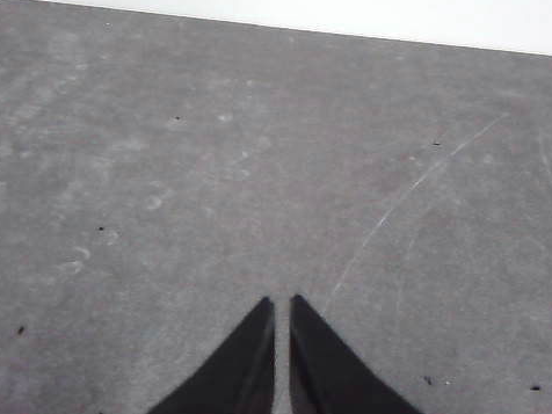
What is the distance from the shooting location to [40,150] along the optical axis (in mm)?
387

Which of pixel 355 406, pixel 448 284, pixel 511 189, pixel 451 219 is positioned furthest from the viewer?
pixel 511 189

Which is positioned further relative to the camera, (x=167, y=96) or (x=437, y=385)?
(x=167, y=96)

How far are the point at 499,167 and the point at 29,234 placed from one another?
1.171 ft

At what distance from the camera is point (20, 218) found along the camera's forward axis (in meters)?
0.321

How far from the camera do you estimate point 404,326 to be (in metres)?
0.282

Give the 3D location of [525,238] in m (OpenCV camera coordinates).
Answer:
(0.171, 0.021, 0.359)

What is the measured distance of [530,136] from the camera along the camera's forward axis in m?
0.490

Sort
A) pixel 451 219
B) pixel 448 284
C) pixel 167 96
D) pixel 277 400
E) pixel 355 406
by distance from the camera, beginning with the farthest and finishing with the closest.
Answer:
pixel 167 96 → pixel 451 219 → pixel 448 284 → pixel 277 400 → pixel 355 406

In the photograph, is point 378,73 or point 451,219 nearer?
point 451,219

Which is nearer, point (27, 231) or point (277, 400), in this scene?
point (277, 400)

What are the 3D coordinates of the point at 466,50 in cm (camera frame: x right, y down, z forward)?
(24.9, -20.5, 67.8)

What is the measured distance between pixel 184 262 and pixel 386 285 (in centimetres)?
11.8

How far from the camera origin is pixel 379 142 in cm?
45.1

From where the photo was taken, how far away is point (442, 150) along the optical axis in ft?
1.479

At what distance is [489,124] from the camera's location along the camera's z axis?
0.504 meters

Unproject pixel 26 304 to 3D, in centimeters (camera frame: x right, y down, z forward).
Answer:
(-12.6, 4.9, 26.8)

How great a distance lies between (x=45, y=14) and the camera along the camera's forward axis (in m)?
0.632

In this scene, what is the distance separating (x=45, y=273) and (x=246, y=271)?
4.29 inches

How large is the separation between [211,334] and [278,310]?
3.9 centimetres

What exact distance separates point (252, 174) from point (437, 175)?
14.8 cm

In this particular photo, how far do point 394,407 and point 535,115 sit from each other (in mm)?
530

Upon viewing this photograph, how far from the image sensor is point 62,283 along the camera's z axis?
282 mm
